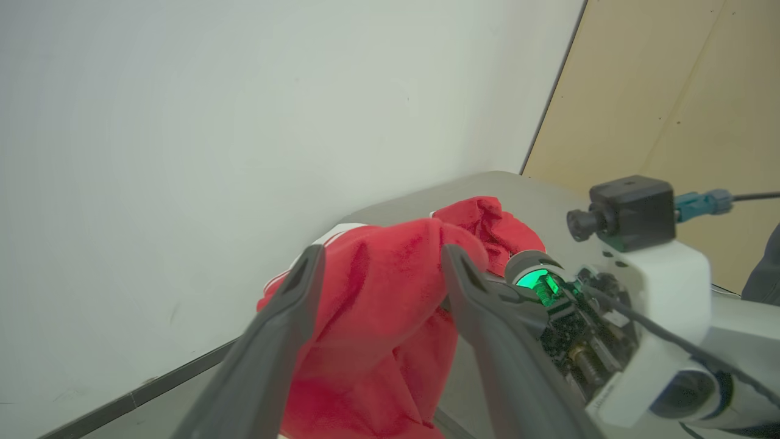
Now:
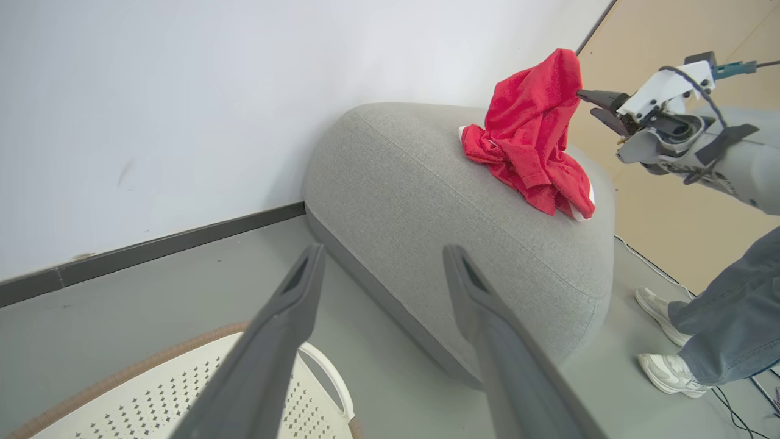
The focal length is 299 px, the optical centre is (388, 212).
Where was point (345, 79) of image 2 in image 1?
[328, 199]
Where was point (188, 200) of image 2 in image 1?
[221, 320]
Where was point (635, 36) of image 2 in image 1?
[594, 76]
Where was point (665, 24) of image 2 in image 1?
[617, 59]
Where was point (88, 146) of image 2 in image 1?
[146, 300]
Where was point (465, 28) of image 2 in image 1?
[421, 130]
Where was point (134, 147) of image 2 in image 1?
[178, 293]
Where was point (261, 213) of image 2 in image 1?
hidden
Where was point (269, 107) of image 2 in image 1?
[271, 237]
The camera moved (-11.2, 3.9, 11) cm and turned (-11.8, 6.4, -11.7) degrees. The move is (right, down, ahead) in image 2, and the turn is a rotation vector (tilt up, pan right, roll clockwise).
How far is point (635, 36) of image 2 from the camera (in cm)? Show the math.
Same point in image 1: (594, 76)
Lens distortion: too large to triangulate
Depth ≈ 123.5 cm
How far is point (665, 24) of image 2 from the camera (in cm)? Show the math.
Same point in image 1: (617, 59)
Lens distortion: too large to triangulate
Depth ≈ 116.0 cm
